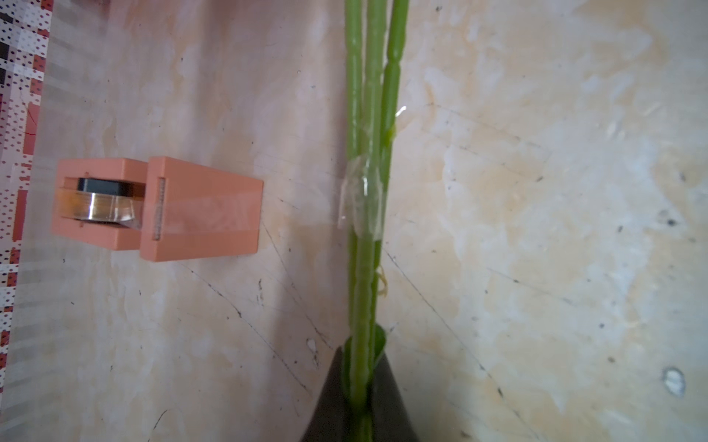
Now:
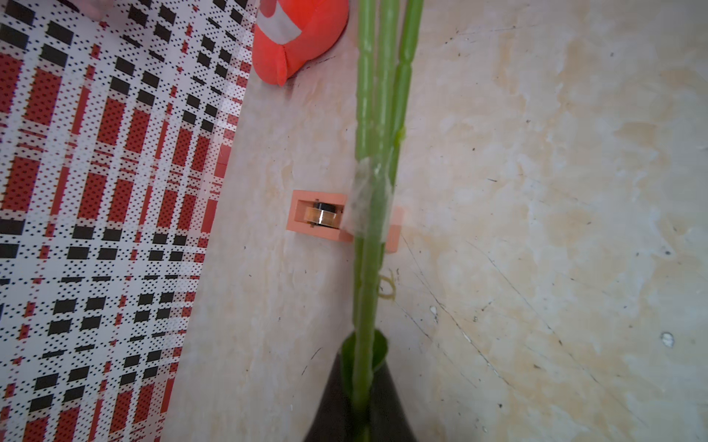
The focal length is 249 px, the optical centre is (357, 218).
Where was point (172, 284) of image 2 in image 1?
out of view
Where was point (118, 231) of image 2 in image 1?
out of view
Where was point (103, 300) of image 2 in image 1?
out of view
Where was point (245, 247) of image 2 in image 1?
[64, 260]
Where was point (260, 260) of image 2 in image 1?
[84, 279]
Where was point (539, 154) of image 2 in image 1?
[458, 64]
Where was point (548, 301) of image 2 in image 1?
[480, 322]
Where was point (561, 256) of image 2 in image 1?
[498, 241]
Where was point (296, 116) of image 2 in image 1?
[116, 45]
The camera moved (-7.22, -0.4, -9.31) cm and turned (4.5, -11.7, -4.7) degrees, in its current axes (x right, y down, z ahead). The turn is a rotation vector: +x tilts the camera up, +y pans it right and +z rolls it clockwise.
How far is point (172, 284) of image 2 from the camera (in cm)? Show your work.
Match in image 1: out of view, so can't triangulate
Depth ≈ 50.5 cm
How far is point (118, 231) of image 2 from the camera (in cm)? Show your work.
Match in image 1: out of view, so can't triangulate
Depth ≈ 42.5 cm
